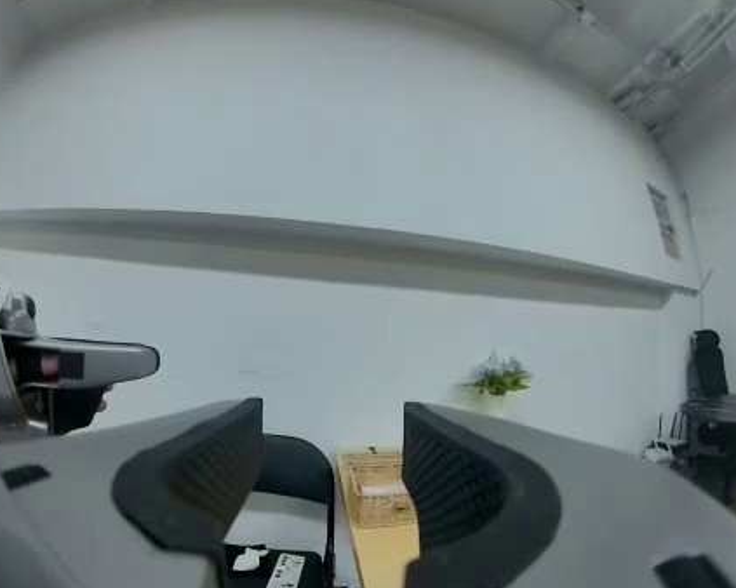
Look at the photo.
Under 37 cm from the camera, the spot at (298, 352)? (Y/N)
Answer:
N
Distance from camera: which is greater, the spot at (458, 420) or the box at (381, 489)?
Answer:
the box at (381, 489)
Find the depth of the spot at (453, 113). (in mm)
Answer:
1018 mm
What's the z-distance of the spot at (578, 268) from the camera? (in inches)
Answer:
44.7 in
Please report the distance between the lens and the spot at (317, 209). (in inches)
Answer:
31.4 in
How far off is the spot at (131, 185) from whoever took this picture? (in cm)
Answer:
66.9 cm
